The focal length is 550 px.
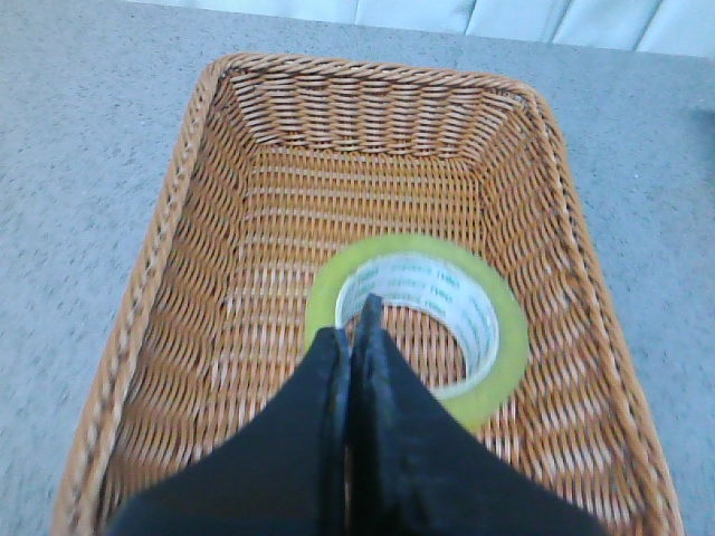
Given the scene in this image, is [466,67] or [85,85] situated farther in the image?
[466,67]

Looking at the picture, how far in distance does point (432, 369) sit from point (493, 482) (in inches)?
9.80

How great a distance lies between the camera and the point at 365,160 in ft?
1.360

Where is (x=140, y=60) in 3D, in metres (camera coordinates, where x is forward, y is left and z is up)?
(0.475, 0.188, 0.157)

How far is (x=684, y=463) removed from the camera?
302 millimetres

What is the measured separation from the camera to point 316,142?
41.5 cm

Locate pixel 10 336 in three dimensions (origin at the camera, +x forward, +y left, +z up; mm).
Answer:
(307, 193, -52)

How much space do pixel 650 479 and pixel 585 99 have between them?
0.383m

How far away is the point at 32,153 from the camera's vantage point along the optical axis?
395 mm

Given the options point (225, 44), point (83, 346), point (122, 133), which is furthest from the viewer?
point (225, 44)

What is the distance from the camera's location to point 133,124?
0.424 m

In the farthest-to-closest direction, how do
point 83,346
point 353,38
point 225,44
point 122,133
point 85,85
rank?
point 353,38 > point 225,44 > point 85,85 > point 122,133 > point 83,346

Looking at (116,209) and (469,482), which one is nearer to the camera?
(469,482)

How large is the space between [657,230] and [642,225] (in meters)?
0.011

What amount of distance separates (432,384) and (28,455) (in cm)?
20.6

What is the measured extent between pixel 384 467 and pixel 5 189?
0.391 metres

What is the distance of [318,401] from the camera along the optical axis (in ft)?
0.279

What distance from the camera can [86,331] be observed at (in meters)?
0.315

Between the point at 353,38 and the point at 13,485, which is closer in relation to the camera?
the point at 13,485

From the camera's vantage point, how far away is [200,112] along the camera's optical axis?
345mm

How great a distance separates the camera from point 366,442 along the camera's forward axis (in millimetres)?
87

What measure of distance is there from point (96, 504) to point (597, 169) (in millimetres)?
418

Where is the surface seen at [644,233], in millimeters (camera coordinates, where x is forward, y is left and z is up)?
(414, -214, 7)
